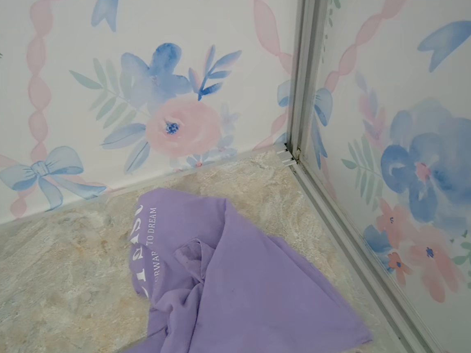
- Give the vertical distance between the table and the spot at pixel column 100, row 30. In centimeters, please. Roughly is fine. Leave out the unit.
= 25
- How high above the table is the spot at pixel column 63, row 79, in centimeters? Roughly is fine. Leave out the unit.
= 20
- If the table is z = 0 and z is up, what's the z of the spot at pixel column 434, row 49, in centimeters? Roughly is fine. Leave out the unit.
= 25
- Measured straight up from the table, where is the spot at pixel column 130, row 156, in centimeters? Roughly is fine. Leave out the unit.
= 5
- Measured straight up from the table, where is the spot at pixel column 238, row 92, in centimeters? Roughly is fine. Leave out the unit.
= 12
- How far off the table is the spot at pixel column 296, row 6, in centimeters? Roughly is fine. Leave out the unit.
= 23
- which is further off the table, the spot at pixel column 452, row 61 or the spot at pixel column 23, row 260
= spot at pixel column 452, row 61
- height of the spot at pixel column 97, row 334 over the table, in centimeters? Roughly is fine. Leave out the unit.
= 0
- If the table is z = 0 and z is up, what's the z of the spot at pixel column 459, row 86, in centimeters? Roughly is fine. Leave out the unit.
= 23
